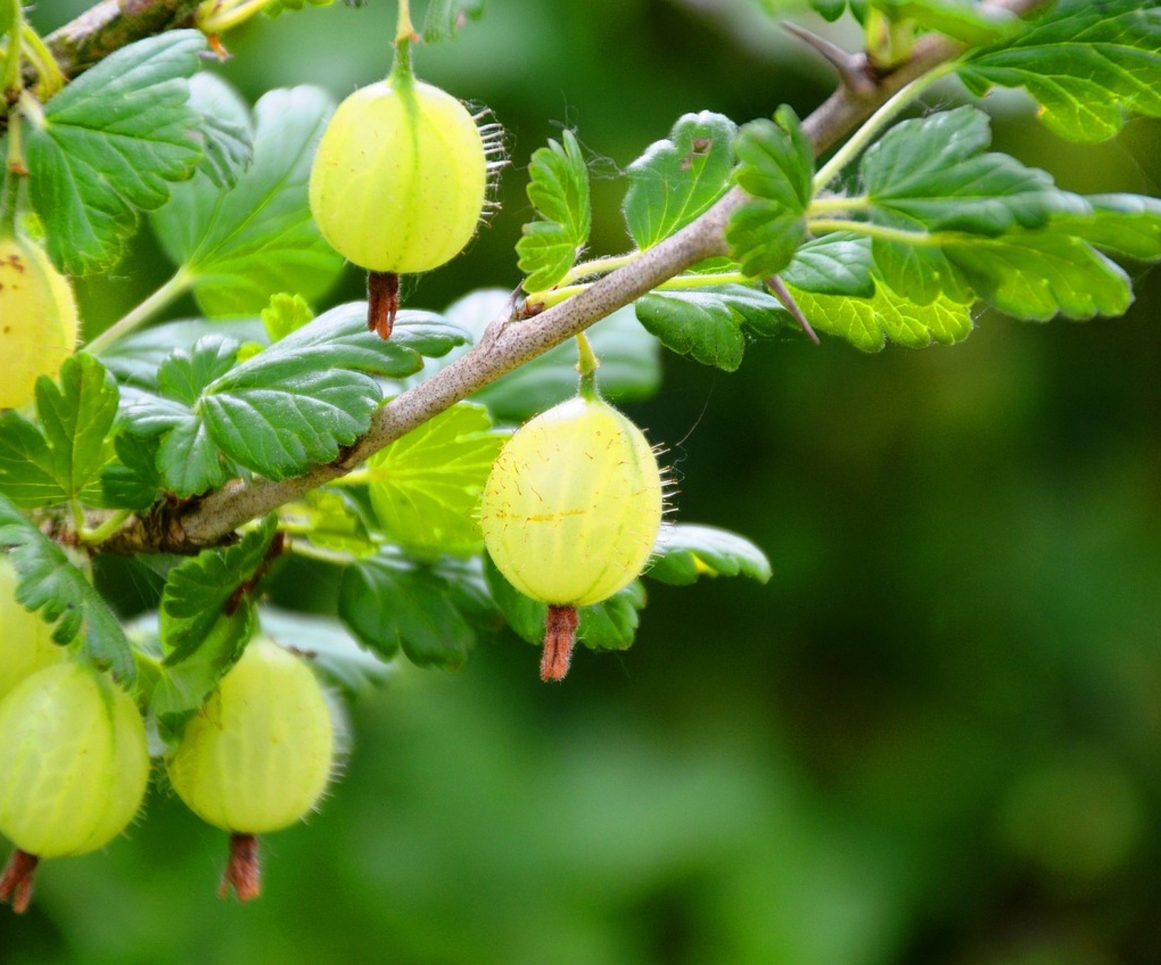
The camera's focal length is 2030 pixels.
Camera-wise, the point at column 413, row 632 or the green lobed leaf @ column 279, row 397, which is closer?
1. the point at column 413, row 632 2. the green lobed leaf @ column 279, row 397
2
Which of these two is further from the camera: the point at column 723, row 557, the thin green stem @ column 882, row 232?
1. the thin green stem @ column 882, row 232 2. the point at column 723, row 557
2
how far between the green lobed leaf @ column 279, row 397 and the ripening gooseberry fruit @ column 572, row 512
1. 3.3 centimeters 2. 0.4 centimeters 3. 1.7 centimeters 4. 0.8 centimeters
1
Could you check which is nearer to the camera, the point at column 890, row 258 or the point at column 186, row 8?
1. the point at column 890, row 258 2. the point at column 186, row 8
1
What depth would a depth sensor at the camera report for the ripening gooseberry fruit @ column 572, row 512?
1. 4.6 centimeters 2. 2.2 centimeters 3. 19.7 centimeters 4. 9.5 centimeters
3
